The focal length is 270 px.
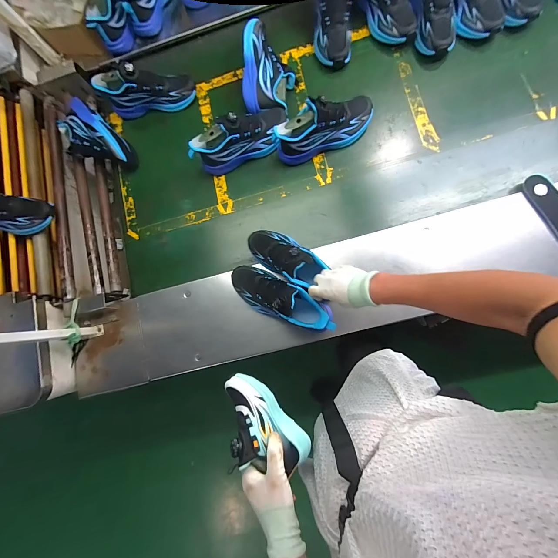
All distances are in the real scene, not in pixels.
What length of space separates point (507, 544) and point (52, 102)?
56.76 inches

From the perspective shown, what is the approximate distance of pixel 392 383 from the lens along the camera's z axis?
454 mm

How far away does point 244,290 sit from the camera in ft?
2.24

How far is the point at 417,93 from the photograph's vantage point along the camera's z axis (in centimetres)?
76.9

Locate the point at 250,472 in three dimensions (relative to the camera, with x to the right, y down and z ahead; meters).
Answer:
(-0.046, 0.309, 0.433)

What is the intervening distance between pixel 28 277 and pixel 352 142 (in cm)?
103.8

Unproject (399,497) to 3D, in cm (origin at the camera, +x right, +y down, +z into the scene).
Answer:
(11.5, 20.8, 25.8)

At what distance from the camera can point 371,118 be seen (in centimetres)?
75.8

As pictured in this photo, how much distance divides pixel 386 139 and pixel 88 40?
1019mm

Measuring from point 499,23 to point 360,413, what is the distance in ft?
3.40

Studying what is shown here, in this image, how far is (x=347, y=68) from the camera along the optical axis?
2.666ft

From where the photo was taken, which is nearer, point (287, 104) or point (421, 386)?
point (421, 386)

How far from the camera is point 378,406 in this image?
438mm

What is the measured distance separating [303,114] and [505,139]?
0.55 meters

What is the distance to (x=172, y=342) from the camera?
752 mm

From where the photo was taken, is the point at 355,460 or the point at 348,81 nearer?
the point at 355,460

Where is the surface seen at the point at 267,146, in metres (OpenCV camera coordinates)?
(-0.034, -0.385, 0.787)

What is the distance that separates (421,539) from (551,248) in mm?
786

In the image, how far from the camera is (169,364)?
743 mm

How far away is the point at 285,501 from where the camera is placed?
15.70 inches

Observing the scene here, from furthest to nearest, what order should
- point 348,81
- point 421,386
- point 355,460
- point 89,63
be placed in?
point 89,63, point 348,81, point 421,386, point 355,460

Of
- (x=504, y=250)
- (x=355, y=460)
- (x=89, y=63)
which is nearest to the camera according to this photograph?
(x=355, y=460)

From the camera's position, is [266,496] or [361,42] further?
[361,42]
